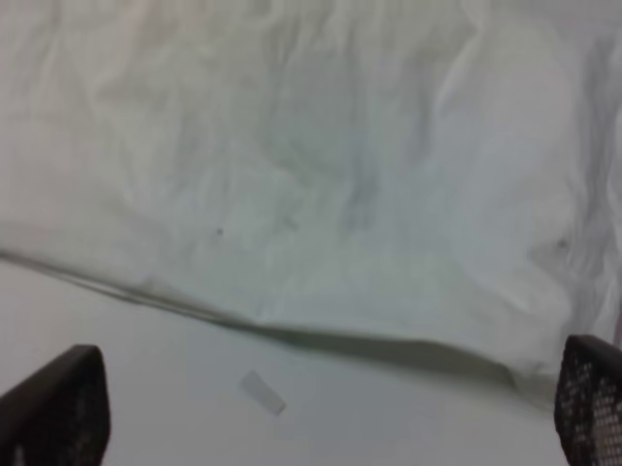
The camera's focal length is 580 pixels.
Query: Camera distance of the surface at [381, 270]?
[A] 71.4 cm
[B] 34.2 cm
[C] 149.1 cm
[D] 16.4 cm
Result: B
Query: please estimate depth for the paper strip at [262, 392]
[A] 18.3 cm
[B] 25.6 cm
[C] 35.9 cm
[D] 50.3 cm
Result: C
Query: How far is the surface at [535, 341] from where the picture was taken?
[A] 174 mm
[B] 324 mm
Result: B
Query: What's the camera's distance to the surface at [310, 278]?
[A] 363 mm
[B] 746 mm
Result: A
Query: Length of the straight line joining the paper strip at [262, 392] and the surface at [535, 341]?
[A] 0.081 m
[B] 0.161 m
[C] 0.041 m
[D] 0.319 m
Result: B
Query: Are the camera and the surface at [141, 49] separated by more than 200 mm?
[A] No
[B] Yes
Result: B
